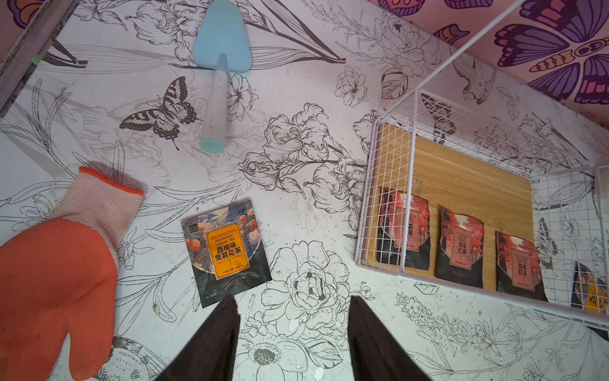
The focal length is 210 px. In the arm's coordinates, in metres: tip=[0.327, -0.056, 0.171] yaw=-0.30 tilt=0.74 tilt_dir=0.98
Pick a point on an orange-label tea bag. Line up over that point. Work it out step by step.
Orange-label tea bag: pixel (225, 242)
Spot straight below the gripper: (260, 268)
Offset right in the picture ~ -0.040 m
Offset up in the picture ~ 0.026 m
Picture right, in the arm's axes = (cos(yaw), sin(yaw)) = (cos(-0.30), sin(-0.30)) = (0.955, -0.296)
Picture up, in the arm's axes = (-sin(yaw), cos(yaw)) = (0.296, 0.955)
Move = offset right * picture right + offset up * picture up = -0.040 * (0.955, -0.296) + 0.026 * (0.296, 0.955) = (-0.031, 0.037) m
Goal = tip + move = (0.327, -0.056) + (-0.031, 0.037) = (0.296, -0.019) m
Length of the move = sqrt((-0.031)**2 + 0.037**2) = 0.048 m
Lined up already (within 0.02 m)? 0.048 >= 0.02, so no
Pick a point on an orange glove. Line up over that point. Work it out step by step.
Orange glove: pixel (60, 259)
Spot straight below the gripper: (260, 268)
Offset right in the picture ~ -0.187 m
Offset up in the picture ~ 0.012 m
Picture right, in the arm's axes = (cos(yaw), sin(yaw)) = (cos(-0.30), sin(-0.30)) = (0.955, -0.296)
Picture up, in the arm's axes = (-sin(yaw), cos(yaw)) = (0.296, 0.955)
Move = offset right * picture right + offset up * picture up = -0.187 * (0.955, -0.296) + 0.012 * (0.296, 0.955) = (-0.175, 0.067) m
Goal = tip + move = (0.327, -0.056) + (-0.175, 0.067) = (0.152, 0.011) m
Length of the move = sqrt((-0.175)**2 + 0.067**2) = 0.187 m
Lined up already (within 0.02 m)? 0.187 >= 0.02, so no
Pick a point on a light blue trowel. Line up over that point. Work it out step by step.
Light blue trowel: pixel (220, 49)
Spot straight below the gripper: (260, 268)
Offset right in the picture ~ -0.059 m
Offset up in the picture ~ 0.253 m
Picture right, in the arm's axes = (cos(yaw), sin(yaw)) = (cos(-0.30), sin(-0.30)) = (0.955, -0.296)
Picture up, in the arm's axes = (-sin(yaw), cos(yaw)) = (0.296, 0.955)
Move = offset right * picture right + offset up * picture up = -0.059 * (0.955, -0.296) + 0.253 * (0.296, 0.955) = (0.019, 0.259) m
Goal = tip + move = (0.327, -0.056) + (0.019, 0.259) = (0.346, 0.203) m
Length of the move = sqrt(0.019**2 + 0.259**2) = 0.260 m
Lined up already (within 0.02 m)? 0.260 >= 0.02, so no
